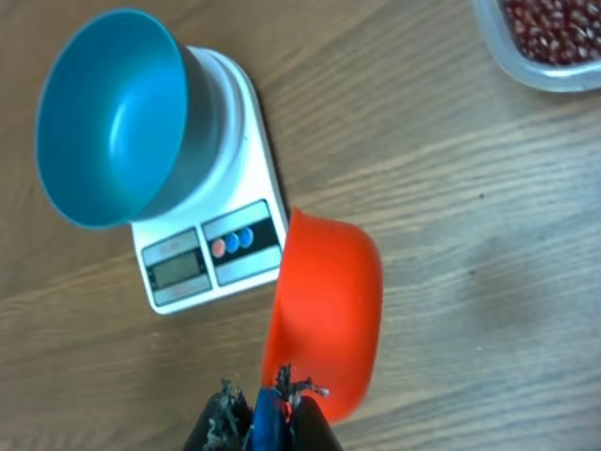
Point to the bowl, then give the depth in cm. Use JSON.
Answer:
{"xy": [113, 119], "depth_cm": 45.5}

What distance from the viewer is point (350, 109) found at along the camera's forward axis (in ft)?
1.306

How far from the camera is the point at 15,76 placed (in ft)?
2.049

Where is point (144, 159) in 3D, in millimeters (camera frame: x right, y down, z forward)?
(-137, -58, 447)

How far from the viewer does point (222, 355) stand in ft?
1.424

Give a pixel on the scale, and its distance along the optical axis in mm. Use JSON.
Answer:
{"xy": [212, 252], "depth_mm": 425}

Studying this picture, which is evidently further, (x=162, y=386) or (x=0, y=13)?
(x=0, y=13)

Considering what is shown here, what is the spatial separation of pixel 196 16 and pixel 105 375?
1.183 feet

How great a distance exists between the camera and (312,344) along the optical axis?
0.432ft

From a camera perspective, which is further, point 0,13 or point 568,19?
point 0,13

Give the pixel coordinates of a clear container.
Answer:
(522, 59)

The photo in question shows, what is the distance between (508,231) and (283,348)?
0.247m

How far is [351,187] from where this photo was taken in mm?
391

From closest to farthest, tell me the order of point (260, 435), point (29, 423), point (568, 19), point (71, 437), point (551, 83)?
1. point (260, 435)
2. point (551, 83)
3. point (568, 19)
4. point (71, 437)
5. point (29, 423)

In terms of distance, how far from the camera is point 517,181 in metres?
0.336

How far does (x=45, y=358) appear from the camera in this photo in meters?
0.547

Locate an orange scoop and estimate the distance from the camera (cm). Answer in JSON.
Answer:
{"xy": [321, 315], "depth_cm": 13.3}

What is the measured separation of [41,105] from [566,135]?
39.3 cm

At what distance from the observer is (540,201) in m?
0.328

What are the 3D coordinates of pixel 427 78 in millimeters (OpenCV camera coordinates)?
(90, -104, 370)

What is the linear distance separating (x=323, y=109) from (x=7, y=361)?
471 mm
